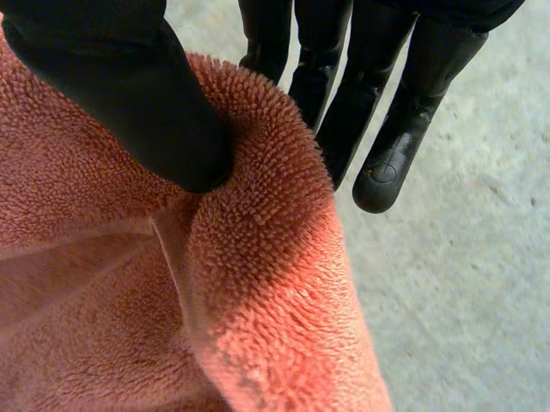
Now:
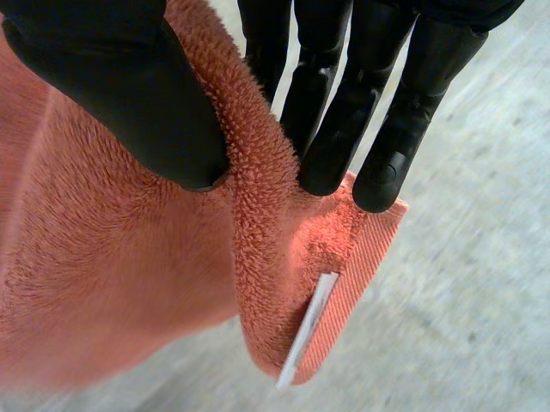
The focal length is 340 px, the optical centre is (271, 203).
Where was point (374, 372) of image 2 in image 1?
[449, 216]
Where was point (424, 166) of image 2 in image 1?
[528, 41]
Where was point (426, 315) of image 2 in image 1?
[501, 177]
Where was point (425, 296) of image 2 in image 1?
[503, 162]
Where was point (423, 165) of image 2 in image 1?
[528, 41]
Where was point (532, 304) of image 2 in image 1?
out of view
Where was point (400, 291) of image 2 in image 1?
[481, 157]
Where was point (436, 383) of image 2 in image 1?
[499, 226]
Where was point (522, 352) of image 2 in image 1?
out of view
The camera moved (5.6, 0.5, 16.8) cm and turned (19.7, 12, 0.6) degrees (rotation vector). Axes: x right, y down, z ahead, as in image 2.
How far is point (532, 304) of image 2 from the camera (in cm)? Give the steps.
Match in image 1: out of view, so can't triangulate
Depth by eye ≈ 49.3 cm
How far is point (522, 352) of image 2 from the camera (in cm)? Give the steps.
Match in image 1: out of view, so can't triangulate
Depth by eye ≈ 47.0 cm
